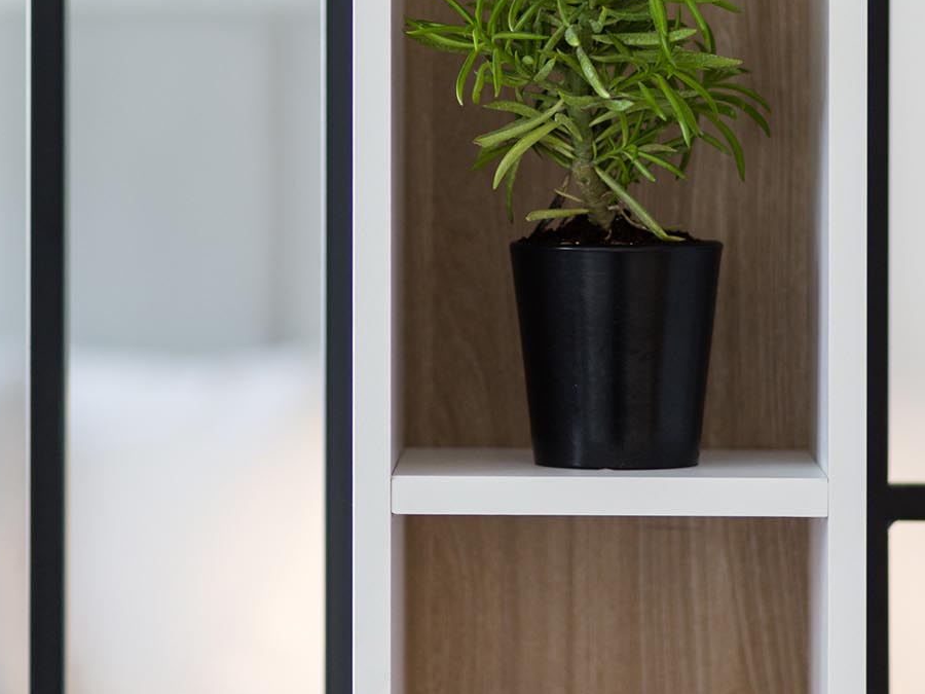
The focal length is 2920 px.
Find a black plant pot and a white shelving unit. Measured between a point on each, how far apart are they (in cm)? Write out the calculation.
Black plant pot: at (615, 351), depth ≈ 161.1 cm
White shelving unit: at (719, 486), depth ≈ 160.7 cm
Offset in the image plane ≈ 9.4 cm
Depth offset = 161.1 - 160.7 = 0.4 cm
Distance = √(offset in the image plane² + depth offset²) = √(9.4² + 0.4²) = 9.4 cm
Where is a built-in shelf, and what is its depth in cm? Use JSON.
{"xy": [612, 591], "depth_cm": 175.1}
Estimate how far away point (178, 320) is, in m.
1.769
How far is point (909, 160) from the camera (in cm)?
175.1
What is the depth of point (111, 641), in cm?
176.6
